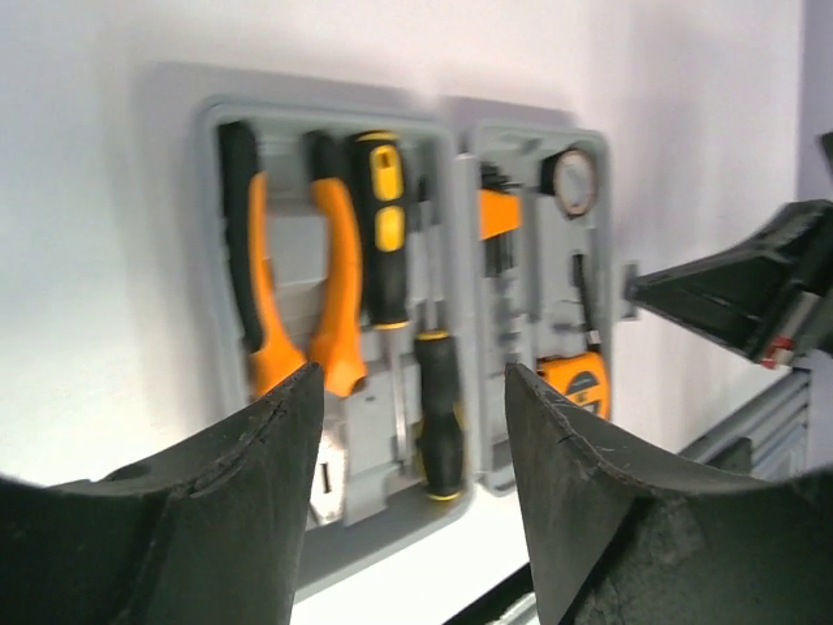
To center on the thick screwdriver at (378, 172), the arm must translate left.
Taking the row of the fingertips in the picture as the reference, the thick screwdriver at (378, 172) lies above it.
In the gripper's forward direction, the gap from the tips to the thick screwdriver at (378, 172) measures 9.8cm.
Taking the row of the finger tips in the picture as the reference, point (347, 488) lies below it.
